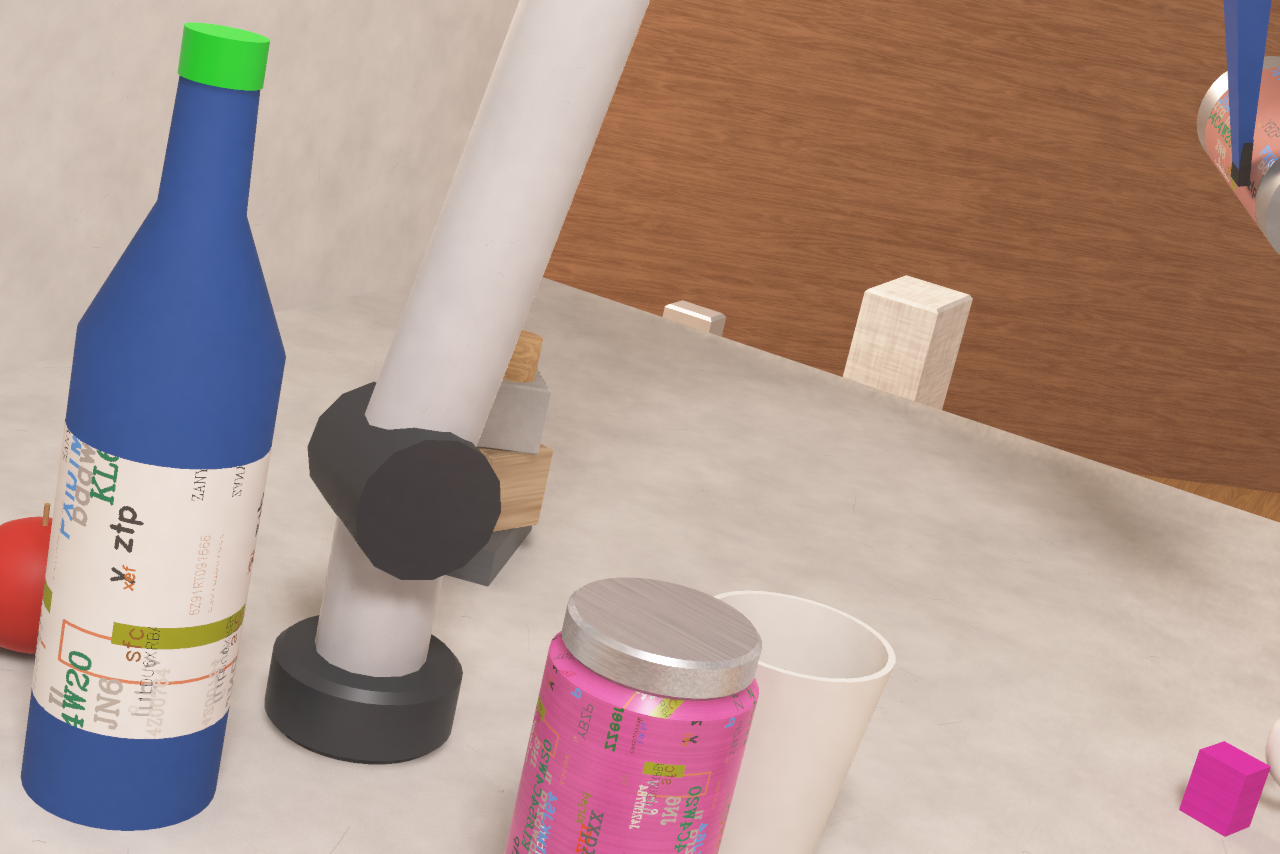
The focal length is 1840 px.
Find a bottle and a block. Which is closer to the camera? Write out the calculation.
Bottle: at (161, 478), depth ≈ 65.9 cm
Block: at (1224, 788), depth ≈ 90.0 cm
Comparison: 65.9 < 90.0
Closer to the camera: bottle
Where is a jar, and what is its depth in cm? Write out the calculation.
Pixel: (638, 723)
Endpoints: (536, 706), (743, 752)
Span in the image = √((743 − 536)² + (752 − 706)²) = 212 px
Physical span ≈ 7.4 cm
Depth = focal length × physical span / span in the image = 1840 × 7.4 / 212 = 64.2 cm
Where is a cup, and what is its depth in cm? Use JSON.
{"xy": [801, 719], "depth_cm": 73.2}
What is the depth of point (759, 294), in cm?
406.0
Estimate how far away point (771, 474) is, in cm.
128.8
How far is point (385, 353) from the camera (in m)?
1.365
